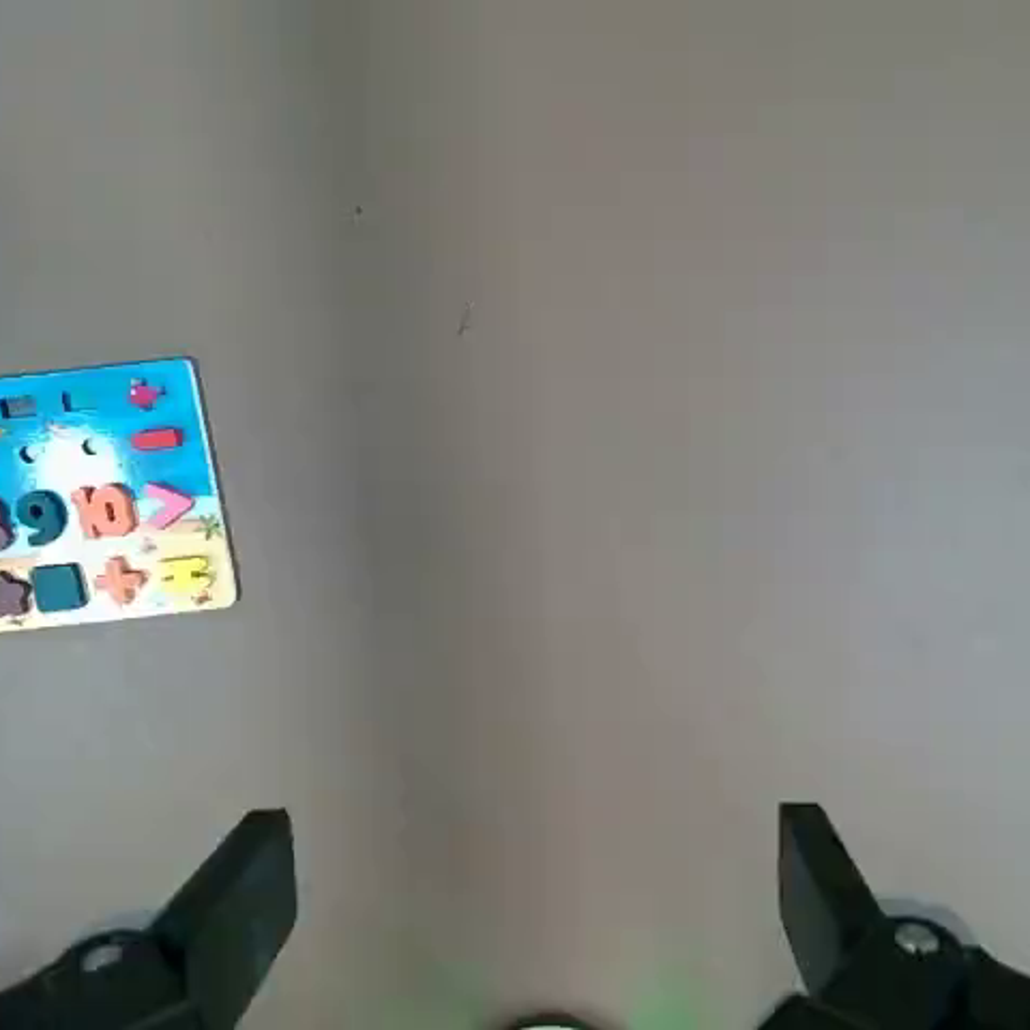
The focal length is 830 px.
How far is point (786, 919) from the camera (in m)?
0.131
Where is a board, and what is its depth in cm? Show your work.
Pixel: (59, 492)
Endpoints: (44, 374), (69, 624)
Apparent span = √((69 - 44)² + (624 - 374)²) = 251 px
Real span ≈ 18.0 cm
Depth = focal length · real span / apparent span = 830 · 18.0 / 251 = 59.5 cm
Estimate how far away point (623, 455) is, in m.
0.582
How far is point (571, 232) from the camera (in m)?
0.554
